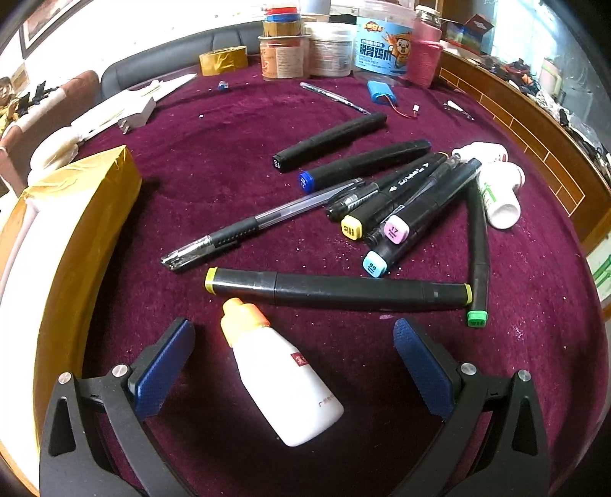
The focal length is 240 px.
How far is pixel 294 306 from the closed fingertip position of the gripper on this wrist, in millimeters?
19

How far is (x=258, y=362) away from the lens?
0.08m

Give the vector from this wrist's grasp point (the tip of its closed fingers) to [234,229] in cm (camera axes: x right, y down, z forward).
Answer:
(-3.4, -4.7, 0.1)

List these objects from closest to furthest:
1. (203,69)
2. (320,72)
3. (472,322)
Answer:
(472,322), (320,72), (203,69)

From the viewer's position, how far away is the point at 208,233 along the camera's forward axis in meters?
0.14

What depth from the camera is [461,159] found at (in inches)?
6.79

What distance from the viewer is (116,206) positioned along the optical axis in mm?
134

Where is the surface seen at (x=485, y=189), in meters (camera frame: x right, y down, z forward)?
(0.159, -0.052, 0.142)

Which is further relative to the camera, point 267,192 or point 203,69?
point 203,69

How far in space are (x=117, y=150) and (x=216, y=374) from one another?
0.586 feet

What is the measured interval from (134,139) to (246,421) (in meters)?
0.32

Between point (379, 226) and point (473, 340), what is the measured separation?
0.09 metres

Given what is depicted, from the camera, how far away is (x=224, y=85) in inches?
10.94

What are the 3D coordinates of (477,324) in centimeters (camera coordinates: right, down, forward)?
(10.6, 4.2, 10.0)

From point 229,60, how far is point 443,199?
475mm

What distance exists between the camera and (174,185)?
6.66 inches

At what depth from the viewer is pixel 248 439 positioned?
0.262 ft

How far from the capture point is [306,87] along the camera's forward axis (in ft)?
0.90

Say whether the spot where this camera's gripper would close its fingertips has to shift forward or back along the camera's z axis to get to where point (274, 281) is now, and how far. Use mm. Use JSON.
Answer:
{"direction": "back", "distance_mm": 19}

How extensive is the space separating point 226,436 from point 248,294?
72mm

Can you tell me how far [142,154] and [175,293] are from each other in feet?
0.60

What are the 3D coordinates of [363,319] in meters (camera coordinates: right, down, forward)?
(0.035, 0.034, 0.112)

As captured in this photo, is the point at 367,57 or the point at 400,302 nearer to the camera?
the point at 400,302

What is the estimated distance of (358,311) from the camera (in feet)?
0.37

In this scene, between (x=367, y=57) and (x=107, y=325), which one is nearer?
(x=107, y=325)

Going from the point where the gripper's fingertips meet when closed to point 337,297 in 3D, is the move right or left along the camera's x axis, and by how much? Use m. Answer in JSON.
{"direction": "right", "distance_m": 0.021}

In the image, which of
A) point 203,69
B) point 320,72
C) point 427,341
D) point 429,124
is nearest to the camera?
point 427,341
